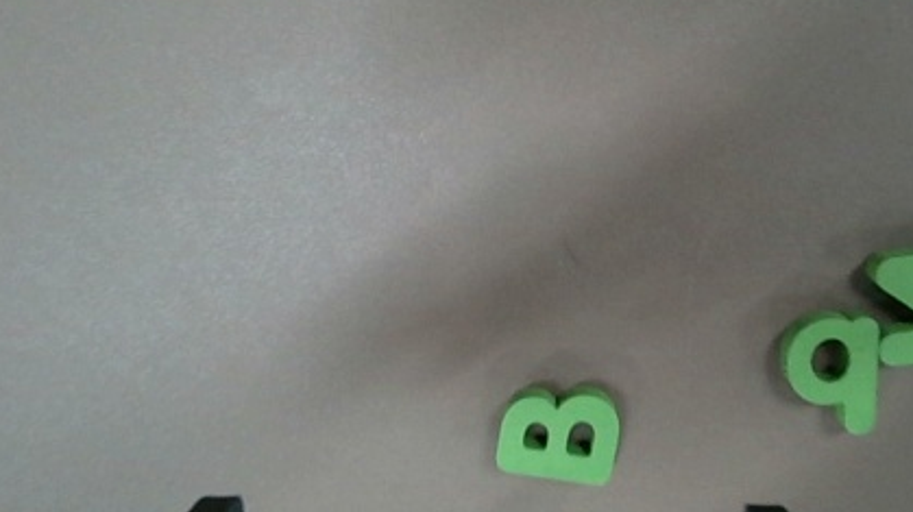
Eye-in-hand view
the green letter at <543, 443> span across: 2 centimetres
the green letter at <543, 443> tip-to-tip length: 3 centimetres
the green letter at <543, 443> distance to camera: 23 centimetres
